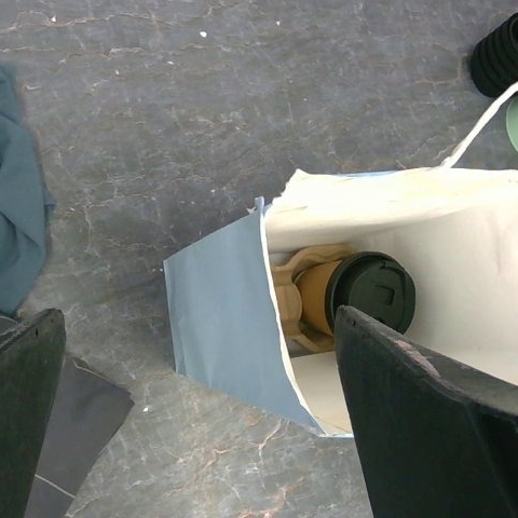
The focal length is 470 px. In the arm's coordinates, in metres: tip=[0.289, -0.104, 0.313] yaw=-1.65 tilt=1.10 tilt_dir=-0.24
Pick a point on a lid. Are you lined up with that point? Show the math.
Lid: at (369, 285)
Spot straight below the gripper: (106, 342)
Error right in the picture: about 0.204 m
Error up in the picture: about 0.043 m
Picture right, in the arm's axes = (cos(yaw), sin(yaw)) = (cos(-1.65), sin(-1.65)) = (-0.079, -0.997)
Picture up, in the arm's axes = (-sin(yaw), cos(yaw)) = (0.997, -0.079)
Move = error right * picture right + error up * picture up = 0.204 * (-0.079, -0.997) + 0.043 * (0.997, -0.079) = (0.027, -0.207) m
New position = tip + move = (0.289, -0.104) + (0.027, -0.207) = (0.316, -0.311) m
Distance to move = sqrt(0.027^2 + (-0.207)^2) = 0.209 m
Lined up (within 0.02 m)? 0.209 >= 0.02, so no
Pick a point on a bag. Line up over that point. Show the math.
Bag: at (506, 240)
Spot straight below the gripper: (106, 342)
Error right in the picture: about 0.260 m
Error up in the picture: about 0.066 m
Picture right, in the arm's axes = (cos(yaw), sin(yaw)) = (cos(-1.65), sin(-1.65)) = (-0.079, -0.997)
Picture up, in the arm's axes = (-sin(yaw), cos(yaw)) = (0.997, -0.079)
Move = error right * picture right + error up * picture up = 0.260 * (-0.079, -0.997) + 0.066 * (0.997, -0.079) = (0.045, -0.264) m
New position = tip + move = (0.289, -0.104) + (0.045, -0.264) = (0.334, -0.368) m
Distance to move = sqrt(0.045^2 + (-0.264)^2) = 0.268 m
Lined up before the move (within 0.02 m)? 0.268 >= 0.02, so no
